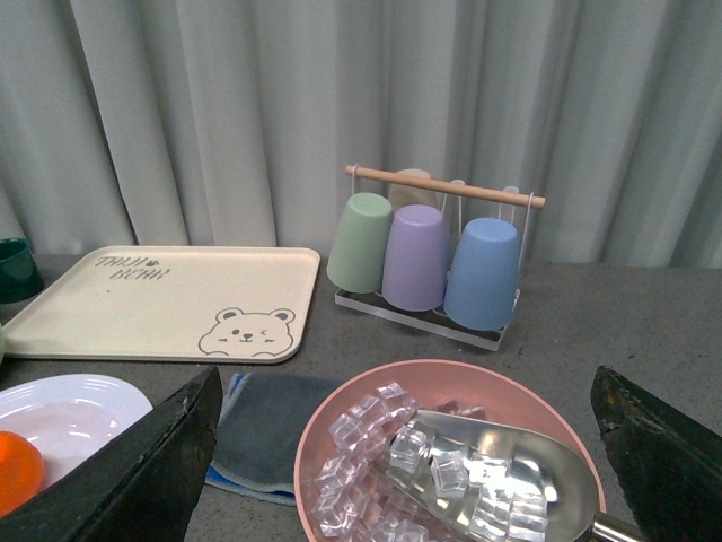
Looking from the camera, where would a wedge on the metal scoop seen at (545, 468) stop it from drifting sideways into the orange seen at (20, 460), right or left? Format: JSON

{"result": "left"}

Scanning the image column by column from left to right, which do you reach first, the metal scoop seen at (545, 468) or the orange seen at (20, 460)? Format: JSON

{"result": "the orange"}

